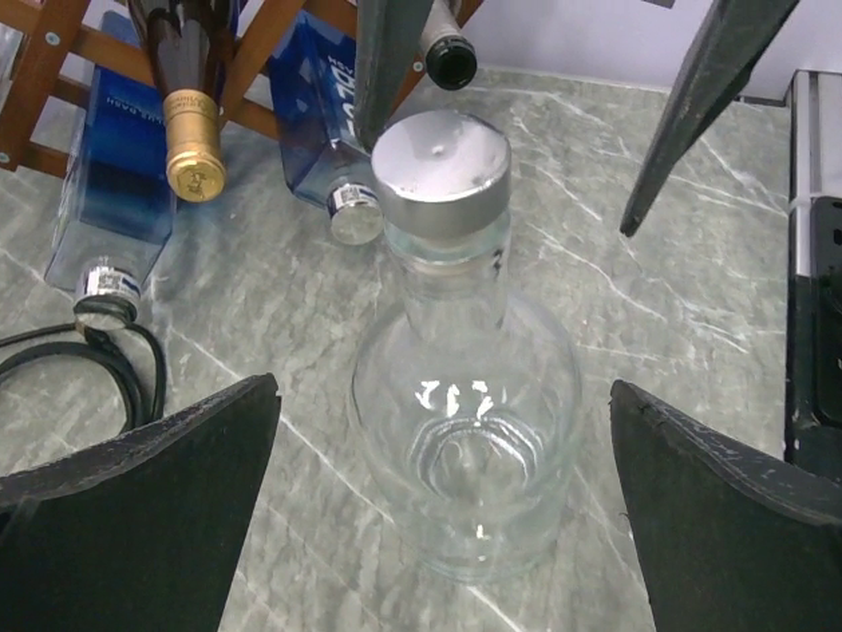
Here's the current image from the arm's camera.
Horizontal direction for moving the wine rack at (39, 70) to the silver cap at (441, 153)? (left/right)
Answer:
Right
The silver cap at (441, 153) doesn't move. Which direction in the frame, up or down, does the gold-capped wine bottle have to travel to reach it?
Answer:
Down
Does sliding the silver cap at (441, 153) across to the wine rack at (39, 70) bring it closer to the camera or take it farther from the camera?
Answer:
Farther
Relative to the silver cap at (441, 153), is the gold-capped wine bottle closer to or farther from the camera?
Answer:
Farther
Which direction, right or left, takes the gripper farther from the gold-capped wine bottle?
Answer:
Right
